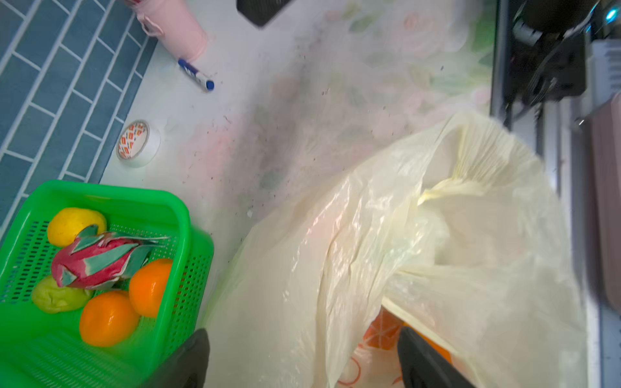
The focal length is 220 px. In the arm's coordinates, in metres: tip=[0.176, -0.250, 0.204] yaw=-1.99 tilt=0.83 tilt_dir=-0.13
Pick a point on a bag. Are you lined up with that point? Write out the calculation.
Bag: pixel (348, 257)
Going straight down, the gripper lands at: (346, 306)
Error right in the image: about 0.019 m
Error up in the image: about 0.037 m
Image right, in the arm's axes = (cos(yaw), sin(yaw)) = (cos(-1.99), sin(-1.99)) = (-0.407, -0.913)
Image up, in the arm's axes = (-sin(yaw), cos(yaw)) = (0.913, -0.407)
Move = error right * image right + error up * image up = 0.019 * (-0.407, -0.913) + 0.037 * (0.913, -0.407) = (0.026, -0.032) m
New position = tip + move = (0.176, -0.250) + (0.026, -0.032) = (0.202, -0.282) m
Distance to move = sqrt(0.026^2 + (-0.032)^2) = 0.041 m
Lined up (within 0.02 m)? 0.041 >= 0.02, so no
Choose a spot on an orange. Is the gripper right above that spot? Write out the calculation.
Orange: pixel (108, 319)
Going straight down, the gripper lands at: (346, 306)
Error right in the image: about -0.340 m
Error up in the image: about -0.019 m
Image right, in the arm's axes = (cos(yaw), sin(yaw)) = (cos(-1.99), sin(-1.99)) = (-0.407, -0.913)
Image up, in the arm's axes = (-sin(yaw), cos(yaw)) = (0.913, -0.407)
Move = error right * image right + error up * image up = -0.340 * (-0.407, -0.913) + (-0.019) * (0.913, -0.407) = (0.121, 0.318) m
New position = tip + move = (0.176, -0.250) + (0.121, 0.318) = (0.297, 0.068) m
Distance to move = sqrt(0.121^2 + 0.318^2) = 0.340 m
Lined up (within 0.02 m)? 0.340 >= 0.02, so no
